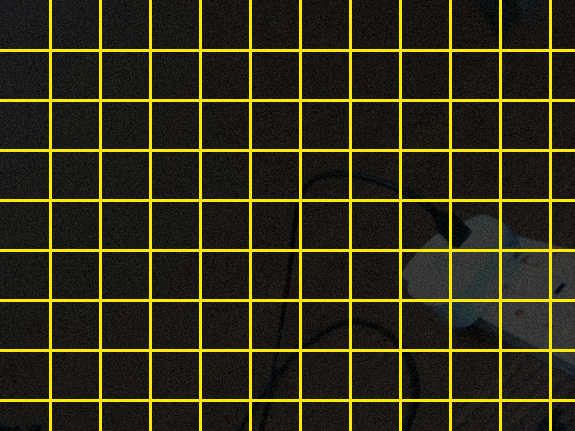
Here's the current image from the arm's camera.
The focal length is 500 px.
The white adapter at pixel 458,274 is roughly 66 mm across.
